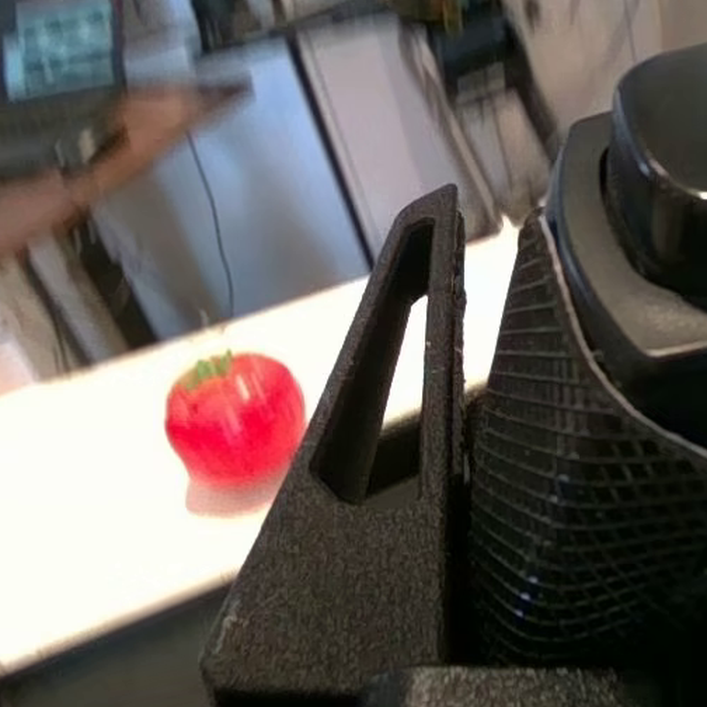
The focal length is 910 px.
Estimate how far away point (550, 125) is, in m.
1.496
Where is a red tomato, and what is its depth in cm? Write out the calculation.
Position in the image: (236, 415)
Opposite edges: (235, 352), (235, 494)
Span in pixels = 494 − 352 = 142 px
Physical span ≈ 7.8 cm
Depth = focal length × physical span / span in pixels = 910 × 7.8 / 142 = 50.0 cm
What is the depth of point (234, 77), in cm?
137.4
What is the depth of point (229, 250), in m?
1.906
